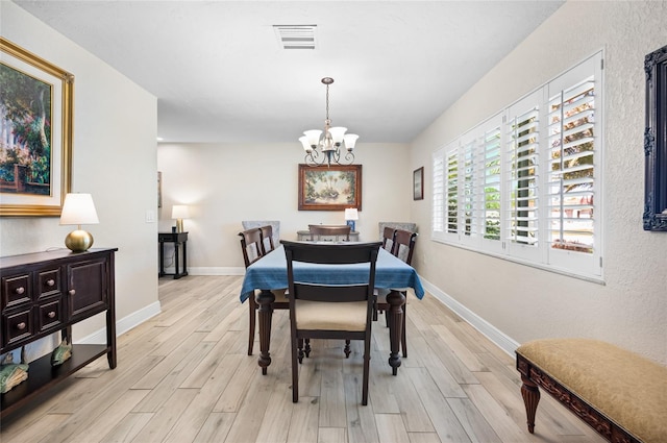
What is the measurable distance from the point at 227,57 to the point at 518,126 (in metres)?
2.42

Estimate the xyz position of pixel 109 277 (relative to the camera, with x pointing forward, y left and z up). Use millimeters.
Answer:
(2125, 1599, -403)

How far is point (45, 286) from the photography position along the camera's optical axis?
1.67 m

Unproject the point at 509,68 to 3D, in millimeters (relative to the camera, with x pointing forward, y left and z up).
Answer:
(2445, -1446, 1261)

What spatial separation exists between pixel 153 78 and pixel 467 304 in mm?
3903

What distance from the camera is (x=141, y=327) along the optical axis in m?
2.94

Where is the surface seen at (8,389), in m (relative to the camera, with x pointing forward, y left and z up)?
(1.56, 1.71, -0.88)

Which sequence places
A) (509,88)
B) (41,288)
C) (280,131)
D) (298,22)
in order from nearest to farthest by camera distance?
(41,288) < (298,22) < (509,88) < (280,131)

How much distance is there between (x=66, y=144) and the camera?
2221 mm

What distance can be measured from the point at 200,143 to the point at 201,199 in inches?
41.2

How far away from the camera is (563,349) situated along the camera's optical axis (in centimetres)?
131

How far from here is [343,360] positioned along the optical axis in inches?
89.6

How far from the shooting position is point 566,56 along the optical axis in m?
1.87

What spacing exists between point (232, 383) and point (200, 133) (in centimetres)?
415

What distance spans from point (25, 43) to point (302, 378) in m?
2.89

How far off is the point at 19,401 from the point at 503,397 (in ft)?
8.60

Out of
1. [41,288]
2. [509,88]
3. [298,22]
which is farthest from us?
[509,88]

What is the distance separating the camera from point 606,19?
1.59 m

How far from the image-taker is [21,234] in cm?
193

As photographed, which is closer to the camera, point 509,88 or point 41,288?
point 41,288

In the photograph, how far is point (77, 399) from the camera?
1770mm

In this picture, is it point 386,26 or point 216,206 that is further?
point 216,206

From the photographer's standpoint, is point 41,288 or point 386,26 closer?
point 41,288
